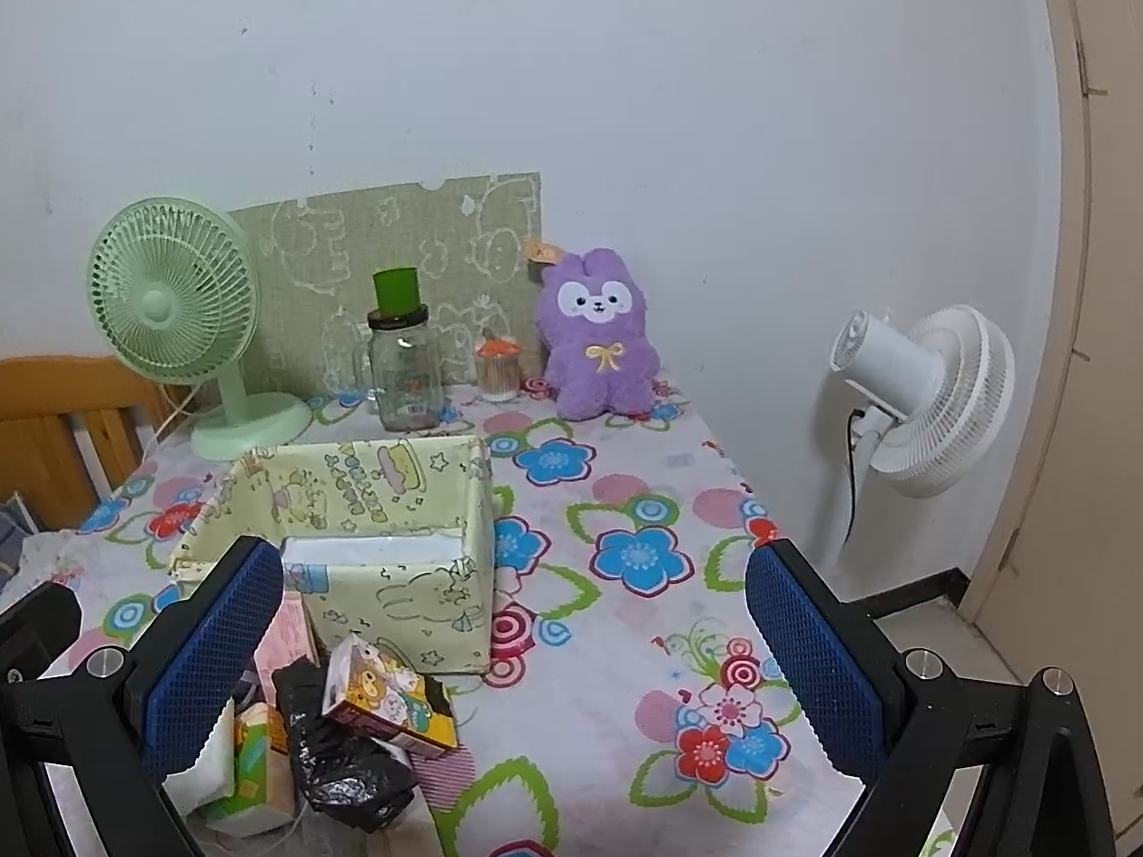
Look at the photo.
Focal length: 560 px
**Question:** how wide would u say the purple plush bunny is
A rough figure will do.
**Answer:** Maybe 128 millimetres.

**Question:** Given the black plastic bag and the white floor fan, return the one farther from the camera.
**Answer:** The white floor fan sits farther back.

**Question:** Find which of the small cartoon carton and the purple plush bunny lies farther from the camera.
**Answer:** It's the purple plush bunny.

